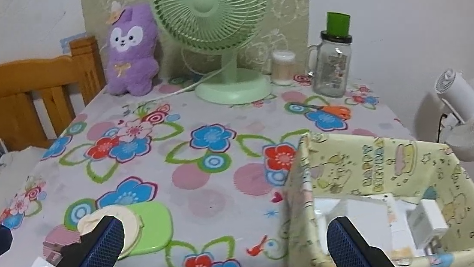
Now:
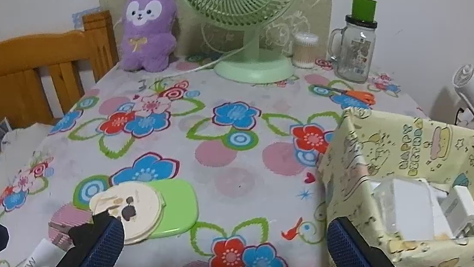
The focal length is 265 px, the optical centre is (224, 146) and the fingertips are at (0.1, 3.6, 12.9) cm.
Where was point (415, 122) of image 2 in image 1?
[375, 142]
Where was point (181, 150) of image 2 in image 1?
[160, 174]
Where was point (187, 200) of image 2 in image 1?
[163, 222]
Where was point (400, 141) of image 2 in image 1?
[361, 161]
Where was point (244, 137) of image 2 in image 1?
[217, 160]
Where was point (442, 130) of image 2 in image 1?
[406, 147]
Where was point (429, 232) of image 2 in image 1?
[388, 248]
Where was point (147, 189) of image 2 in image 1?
[127, 212]
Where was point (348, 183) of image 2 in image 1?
[298, 206]
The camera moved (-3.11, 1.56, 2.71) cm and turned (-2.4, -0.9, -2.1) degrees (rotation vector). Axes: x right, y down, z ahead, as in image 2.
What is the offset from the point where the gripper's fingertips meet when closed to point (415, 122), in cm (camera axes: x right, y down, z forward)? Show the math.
Same point in image 1: (375, 142)
Lens distortion: too large to triangulate
Estimated depth ≈ 21.9 cm
Right of the camera ≈ 19.6 cm
Down from the camera ≈ -2.4 cm
From the fingertips = (right, down, depth) - fingertips = (19.6, -2.4, 21.9) - (0.1, 3.6, 12.9) = (19.5, -6.0, 9.0) cm
Between the fingers? no
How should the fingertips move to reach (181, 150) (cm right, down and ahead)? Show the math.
Same point in image 1: (160, 174)
Lens distortion: too large to triangulate
Estimated depth ≈ 34.4 cm
Right of the camera = (x - centre x) * depth / focal length = (181 - 224) * 34.4 / 265 = -5.6 cm
Down from the camera = (y - centre y) * depth / focal length = (150 - 146) * 34.4 / 265 = 0.5 cm
From the fingertips = (right, down, depth) - fingertips = (-5.6, 0.5, 34.4) - (0.1, 3.6, 12.9) = (-5.7, -3.1, 21.5) cm
Between the fingers? no
